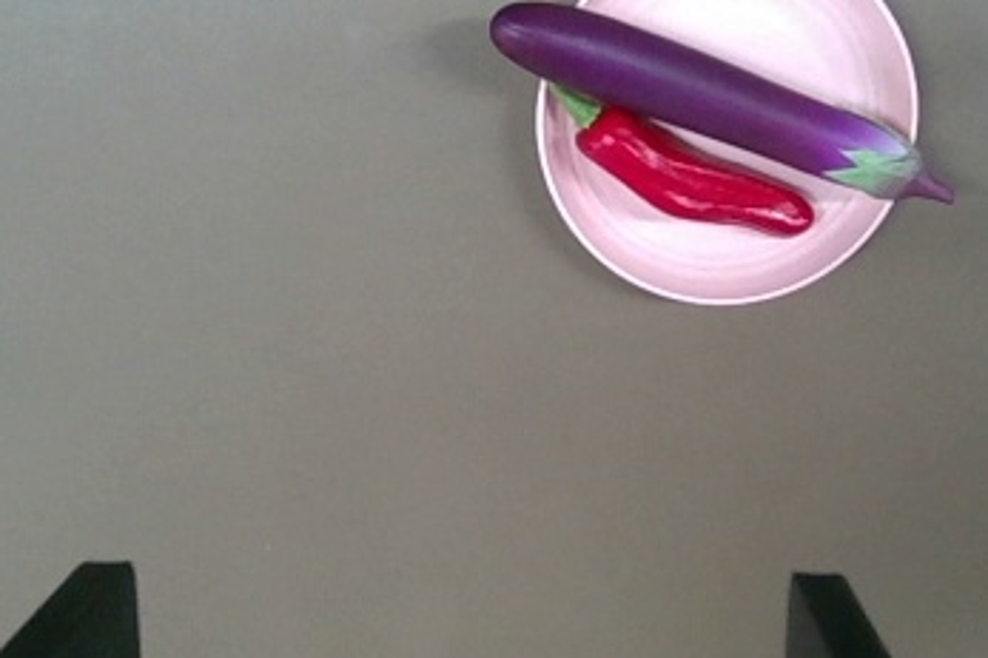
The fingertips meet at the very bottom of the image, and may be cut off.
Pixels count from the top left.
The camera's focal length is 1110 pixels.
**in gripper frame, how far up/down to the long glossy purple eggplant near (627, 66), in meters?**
up by 0.103

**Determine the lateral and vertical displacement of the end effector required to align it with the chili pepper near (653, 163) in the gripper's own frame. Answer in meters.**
right by 0.071; up by 0.056

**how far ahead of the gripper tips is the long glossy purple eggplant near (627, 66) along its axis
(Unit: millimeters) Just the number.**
377

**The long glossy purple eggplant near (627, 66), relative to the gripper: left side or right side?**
right

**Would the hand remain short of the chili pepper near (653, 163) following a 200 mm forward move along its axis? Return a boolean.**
True

